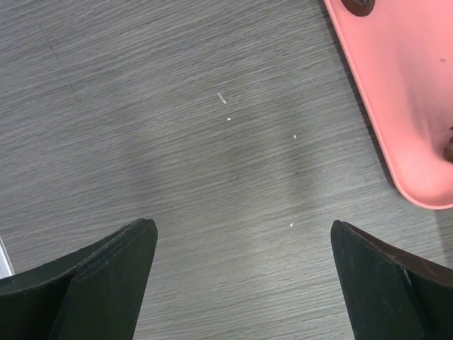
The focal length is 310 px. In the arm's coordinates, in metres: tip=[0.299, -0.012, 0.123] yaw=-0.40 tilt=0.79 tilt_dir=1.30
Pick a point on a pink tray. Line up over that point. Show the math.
Pink tray: pixel (423, 56)
Spot straight below the gripper: (260, 197)
Gap right in the image ~ 0.123 m
Gap up in the image ~ 0.110 m
Image right, in the arm's axes = (cos(yaw), sin(yaw)) = (cos(-0.40), sin(-0.40)) = (0.921, -0.389)
Image up, in the arm's axes = (-sin(yaw), cos(yaw)) = (0.389, 0.921)
Move = gap right * image right + gap up * image up = 0.123 * (0.921, -0.389) + 0.110 * (0.389, 0.921) = (0.156, 0.053) m
Goal = tip + move = (0.299, -0.012) + (0.156, 0.053) = (0.455, 0.041) m
Length of the move = sqrt(0.156**2 + 0.053**2) = 0.165 m
Already lined up (within 0.02 m)? 0.165 >= 0.02, so no
